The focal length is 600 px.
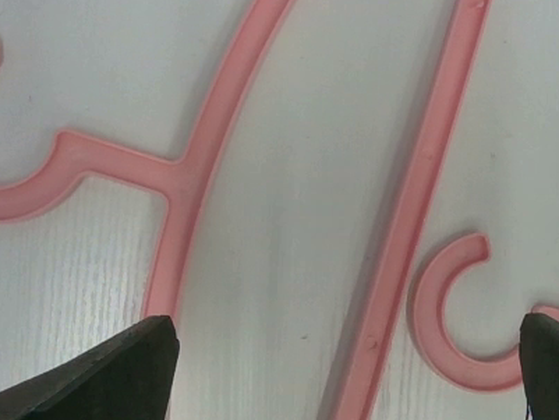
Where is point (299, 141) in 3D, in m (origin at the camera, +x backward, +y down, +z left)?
(-0.281, -0.031, -0.010)

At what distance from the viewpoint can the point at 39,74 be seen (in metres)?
0.27

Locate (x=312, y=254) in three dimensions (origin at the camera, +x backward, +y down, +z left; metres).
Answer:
(-0.278, 0.021, -0.016)

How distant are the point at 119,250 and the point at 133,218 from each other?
1.5 cm

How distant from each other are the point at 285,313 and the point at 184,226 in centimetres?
5.9

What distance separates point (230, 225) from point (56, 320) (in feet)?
0.27

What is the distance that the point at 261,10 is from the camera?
0.28 m

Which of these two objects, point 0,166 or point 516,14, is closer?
point 0,166

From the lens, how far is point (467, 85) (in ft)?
0.96

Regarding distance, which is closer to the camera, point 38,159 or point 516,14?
point 38,159

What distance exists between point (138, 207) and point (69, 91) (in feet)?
0.19

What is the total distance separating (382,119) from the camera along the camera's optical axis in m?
0.29

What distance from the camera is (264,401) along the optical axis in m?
0.27

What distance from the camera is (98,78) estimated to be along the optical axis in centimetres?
27.5

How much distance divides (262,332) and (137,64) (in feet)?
0.43

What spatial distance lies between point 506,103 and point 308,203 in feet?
0.37

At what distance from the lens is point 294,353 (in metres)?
0.27

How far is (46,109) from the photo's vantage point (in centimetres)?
27.1

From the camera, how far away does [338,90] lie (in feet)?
0.93

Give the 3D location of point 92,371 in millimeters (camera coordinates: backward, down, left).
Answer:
(-108, 28, 32)
